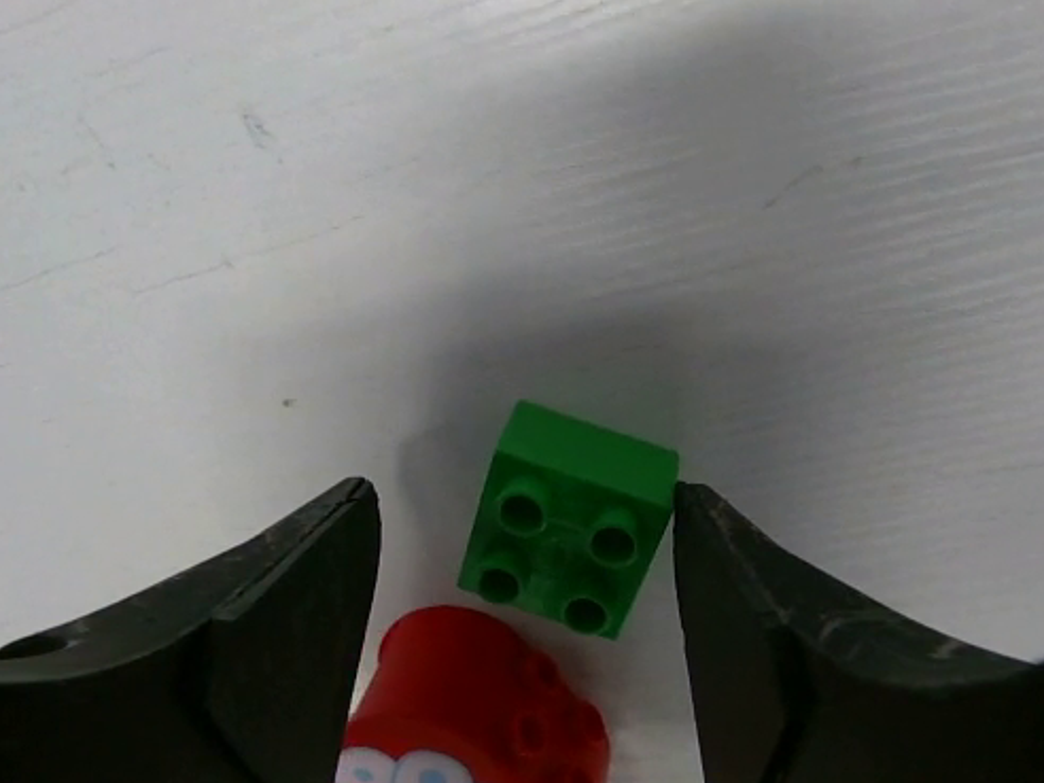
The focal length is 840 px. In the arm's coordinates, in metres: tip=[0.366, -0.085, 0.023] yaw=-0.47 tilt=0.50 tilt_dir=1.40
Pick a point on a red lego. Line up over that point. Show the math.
Red lego: pixel (472, 769)
Where the gripper would land: (522, 500)
Error right in the image: about -0.007 m
Error up in the image: about -0.050 m
Image right, in the arm's axes = (cos(yaw), sin(yaw)) = (cos(-0.47), sin(-0.47)) = (0.892, -0.453)
Image up, in the arm's axes = (-sin(yaw), cos(yaw)) = (0.453, 0.892)
Move = error right * image right + error up * image up = -0.007 * (0.892, -0.453) + (-0.050) * (0.453, 0.892) = (-0.029, -0.041) m
New position = tip + move = (0.366, -0.085) + (-0.029, -0.041) = (0.337, -0.126) m
Length of the move = sqrt((-0.029)^2 + (-0.041)^2) = 0.050 m
Lined up before the move (within 0.02 m)? 0.050 >= 0.02, so no
